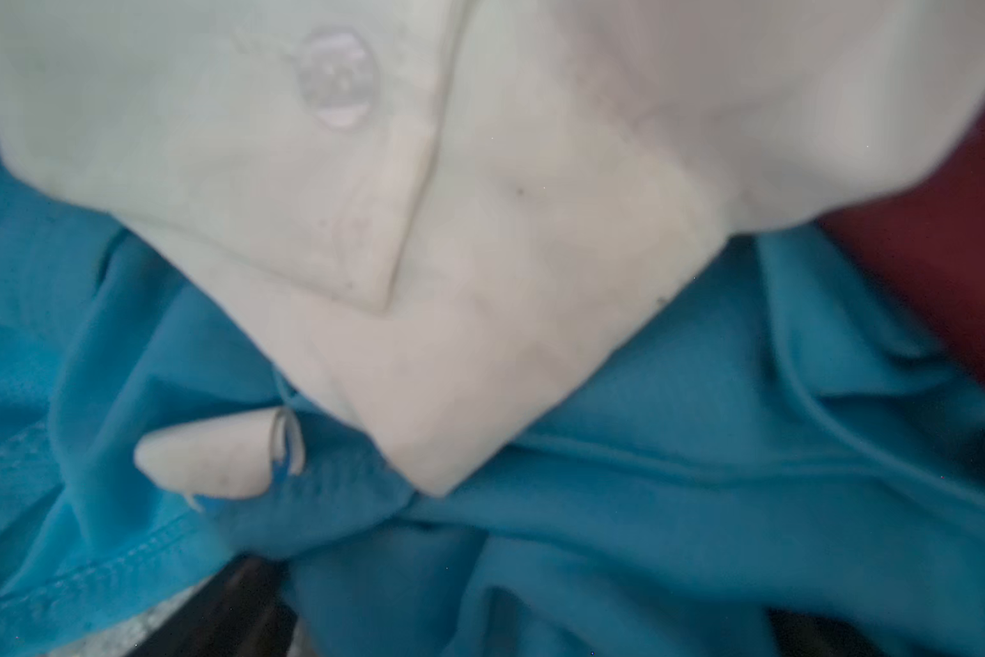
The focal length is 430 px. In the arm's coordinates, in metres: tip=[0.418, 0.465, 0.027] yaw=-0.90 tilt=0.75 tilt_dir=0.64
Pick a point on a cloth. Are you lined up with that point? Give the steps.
Cloth: at (438, 135)
Going straight down, the gripper lands at: (492, 531)
Offset right in the picture ≈ -0.009 m
Offset up in the picture ≈ 0.054 m
Picture right, in the arm's axes = (cos(yaw), sin(yaw)) = (cos(-0.90), sin(-0.90)) = (0.622, -0.783)
Picture up, in the arm's axes = (-sin(yaw), cos(yaw)) = (0.783, 0.622)
Move = offset right × picture right + offset up × picture up = -0.009 × (0.622, -0.783) + 0.054 × (0.783, 0.622) = (0.037, 0.041) m
Goal = tip + move = (0.418, 0.465) + (0.037, 0.041) = (0.455, 0.506) m
Length of the move = √(0.037² + 0.041²) = 0.055 m
Lined up (within 0.02 m)? 0.055 ≥ 0.02, so no
